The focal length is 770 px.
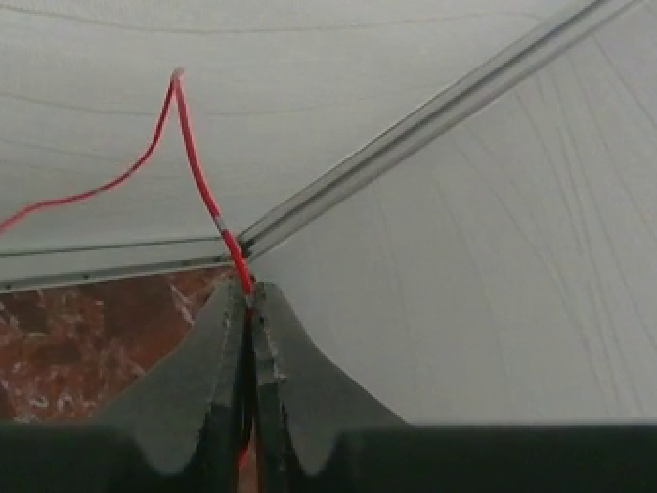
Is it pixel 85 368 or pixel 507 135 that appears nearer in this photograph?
pixel 85 368

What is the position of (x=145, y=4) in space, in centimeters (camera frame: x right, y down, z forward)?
(-9.5, -12.6, 38.4)

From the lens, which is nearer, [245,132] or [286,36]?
[286,36]

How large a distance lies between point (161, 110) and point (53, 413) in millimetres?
243

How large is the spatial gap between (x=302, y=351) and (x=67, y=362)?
1.758 ft

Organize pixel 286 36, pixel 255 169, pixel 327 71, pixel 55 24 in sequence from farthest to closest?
pixel 255 169, pixel 327 71, pixel 286 36, pixel 55 24

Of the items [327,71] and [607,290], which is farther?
[607,290]

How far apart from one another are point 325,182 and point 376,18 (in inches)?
13.50

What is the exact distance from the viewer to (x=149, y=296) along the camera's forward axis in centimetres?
71.6

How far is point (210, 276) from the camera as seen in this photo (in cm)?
81.1

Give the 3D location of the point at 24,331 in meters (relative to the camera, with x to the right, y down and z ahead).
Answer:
(-0.236, 0.066, 0.576)

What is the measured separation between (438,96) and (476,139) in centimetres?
6.0

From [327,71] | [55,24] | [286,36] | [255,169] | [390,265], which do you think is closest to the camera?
[55,24]

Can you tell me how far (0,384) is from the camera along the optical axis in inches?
21.19

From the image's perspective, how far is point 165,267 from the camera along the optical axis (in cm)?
76.0

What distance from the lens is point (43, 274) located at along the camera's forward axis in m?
0.622

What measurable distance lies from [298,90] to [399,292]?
0.326 metres

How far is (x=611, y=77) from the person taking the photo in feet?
2.456

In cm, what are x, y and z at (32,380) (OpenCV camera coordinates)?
(-22.3, 10.1, 56.2)

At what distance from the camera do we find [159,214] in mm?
700

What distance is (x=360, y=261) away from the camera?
87.3 centimetres

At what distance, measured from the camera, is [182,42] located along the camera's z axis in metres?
0.438

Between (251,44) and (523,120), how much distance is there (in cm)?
39.3
